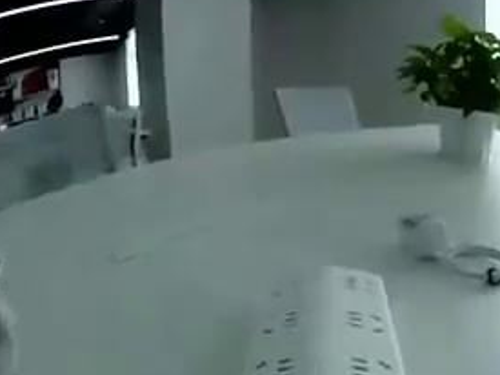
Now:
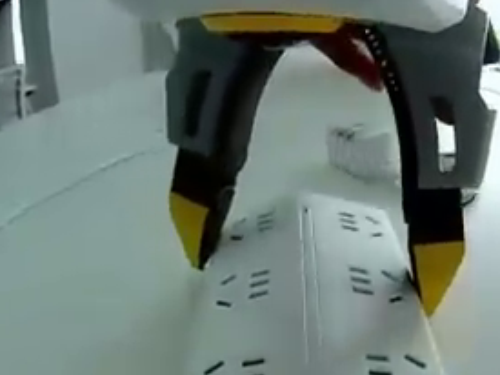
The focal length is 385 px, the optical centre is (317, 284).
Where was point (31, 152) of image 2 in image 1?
[154, 200]
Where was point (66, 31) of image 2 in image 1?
[180, 86]
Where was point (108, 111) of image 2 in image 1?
[221, 176]
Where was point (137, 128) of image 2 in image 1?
[247, 196]
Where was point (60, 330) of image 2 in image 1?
[180, 335]
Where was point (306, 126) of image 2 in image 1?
[386, 211]
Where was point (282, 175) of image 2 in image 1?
[359, 251]
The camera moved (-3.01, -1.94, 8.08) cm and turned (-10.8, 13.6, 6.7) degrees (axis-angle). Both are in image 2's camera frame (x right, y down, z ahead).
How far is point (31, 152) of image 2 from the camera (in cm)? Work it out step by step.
Same point in image 1: (154, 200)
Lens distortion: too large to triangulate
Estimated depth ≈ 39.8 cm
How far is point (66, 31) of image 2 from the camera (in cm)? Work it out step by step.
Same point in image 1: (180, 86)
Lens distortion: too large to triangulate
Estimated depth ≈ 163.3 cm
